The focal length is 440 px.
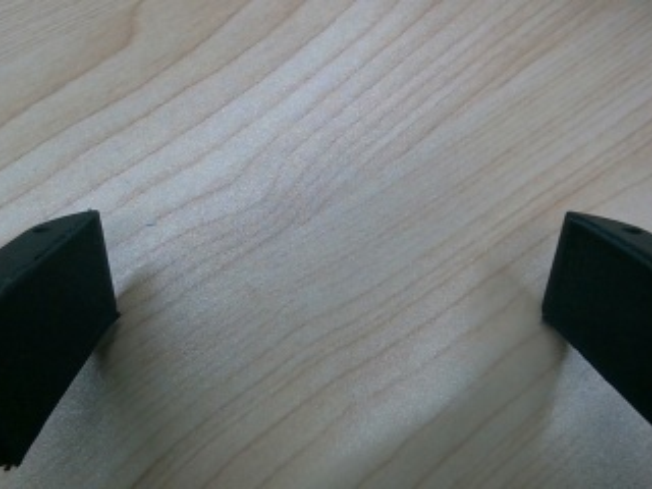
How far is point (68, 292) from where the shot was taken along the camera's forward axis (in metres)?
0.068

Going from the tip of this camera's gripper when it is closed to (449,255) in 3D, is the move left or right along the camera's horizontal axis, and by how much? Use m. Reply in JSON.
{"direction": "right", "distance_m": 0.030}

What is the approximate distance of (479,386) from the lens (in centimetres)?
9.6

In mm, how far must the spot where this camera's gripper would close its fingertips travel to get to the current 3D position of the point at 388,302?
24

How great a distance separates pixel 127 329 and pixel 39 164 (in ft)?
0.162

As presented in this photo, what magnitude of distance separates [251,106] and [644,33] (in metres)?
0.119

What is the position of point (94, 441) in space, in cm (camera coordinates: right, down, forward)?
(-4.7, 4.0, 8.7)

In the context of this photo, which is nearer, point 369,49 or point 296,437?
point 296,437

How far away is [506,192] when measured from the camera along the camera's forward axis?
0.113 metres

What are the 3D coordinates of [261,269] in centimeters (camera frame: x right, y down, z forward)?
(-1.5, 0.6, 10.1)

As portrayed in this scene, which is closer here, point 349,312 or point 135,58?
point 349,312

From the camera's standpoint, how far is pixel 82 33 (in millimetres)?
123

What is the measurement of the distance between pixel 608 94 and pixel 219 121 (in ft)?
0.353

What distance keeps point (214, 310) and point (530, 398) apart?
0.071 metres

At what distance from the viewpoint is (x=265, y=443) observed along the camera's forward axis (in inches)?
3.50

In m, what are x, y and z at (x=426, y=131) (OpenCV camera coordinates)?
(0.026, -0.030, 0.118)

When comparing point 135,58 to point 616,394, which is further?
point 135,58

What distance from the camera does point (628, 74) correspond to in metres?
0.130

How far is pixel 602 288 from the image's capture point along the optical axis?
75mm

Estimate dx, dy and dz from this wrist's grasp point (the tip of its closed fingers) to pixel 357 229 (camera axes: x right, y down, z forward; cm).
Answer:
(0.9, 0.1, -0.2)

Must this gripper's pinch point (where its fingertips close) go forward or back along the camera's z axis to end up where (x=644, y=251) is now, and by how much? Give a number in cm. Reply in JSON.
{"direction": "back", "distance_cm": 4.1}

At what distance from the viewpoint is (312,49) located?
4.97 inches

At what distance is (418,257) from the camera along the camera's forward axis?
0.106 m

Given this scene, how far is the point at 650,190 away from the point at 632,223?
1.1cm

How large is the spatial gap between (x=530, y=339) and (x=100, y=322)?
0.090 metres
